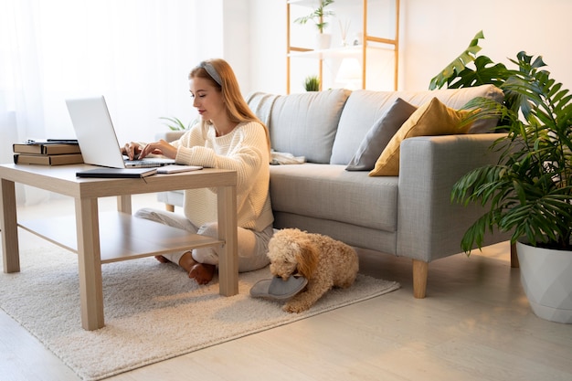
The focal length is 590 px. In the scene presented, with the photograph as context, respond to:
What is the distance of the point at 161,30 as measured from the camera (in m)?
5.11

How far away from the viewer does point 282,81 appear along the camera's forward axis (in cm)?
523

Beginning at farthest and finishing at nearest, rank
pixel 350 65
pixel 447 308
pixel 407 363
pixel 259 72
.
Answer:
pixel 259 72 → pixel 350 65 → pixel 447 308 → pixel 407 363

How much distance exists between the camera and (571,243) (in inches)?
80.6

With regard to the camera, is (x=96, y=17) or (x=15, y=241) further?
(x=96, y=17)

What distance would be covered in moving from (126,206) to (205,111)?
0.71m

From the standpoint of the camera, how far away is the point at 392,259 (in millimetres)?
2711

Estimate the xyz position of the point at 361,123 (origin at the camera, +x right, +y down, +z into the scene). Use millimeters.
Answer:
(376, -333, 2922)

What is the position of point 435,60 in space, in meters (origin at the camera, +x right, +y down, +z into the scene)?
(1.02, -0.89, 4.00)

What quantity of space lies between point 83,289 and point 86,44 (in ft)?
11.2

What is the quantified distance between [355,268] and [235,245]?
1.50 ft

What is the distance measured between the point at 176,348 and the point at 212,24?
14.0ft

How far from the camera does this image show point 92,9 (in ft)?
15.3

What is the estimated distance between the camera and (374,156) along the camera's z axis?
2.44 metres

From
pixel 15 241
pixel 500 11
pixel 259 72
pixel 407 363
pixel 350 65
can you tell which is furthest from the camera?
pixel 259 72

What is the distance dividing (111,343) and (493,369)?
1.03 meters

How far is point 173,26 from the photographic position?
5191 millimetres

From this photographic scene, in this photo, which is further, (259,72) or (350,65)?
(259,72)

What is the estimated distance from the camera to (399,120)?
7.86 feet

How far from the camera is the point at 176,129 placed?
16.7 feet

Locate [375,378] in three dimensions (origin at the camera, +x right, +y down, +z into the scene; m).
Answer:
(0.22, 0.46, 1.44)

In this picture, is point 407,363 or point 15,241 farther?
point 15,241

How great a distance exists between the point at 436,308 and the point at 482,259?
83cm
